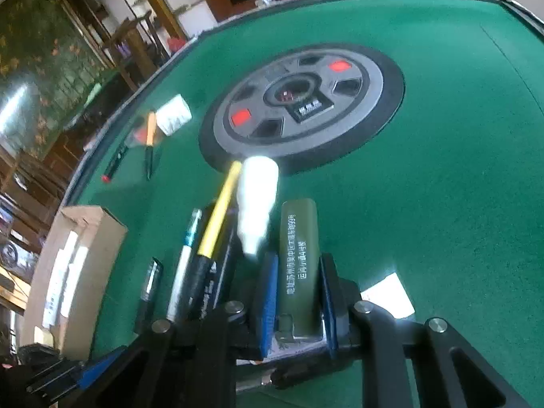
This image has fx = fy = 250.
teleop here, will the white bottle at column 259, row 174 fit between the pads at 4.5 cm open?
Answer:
Yes
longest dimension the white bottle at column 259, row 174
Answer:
6.8 cm.
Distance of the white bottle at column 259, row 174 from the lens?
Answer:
Depth: 16.0 cm.
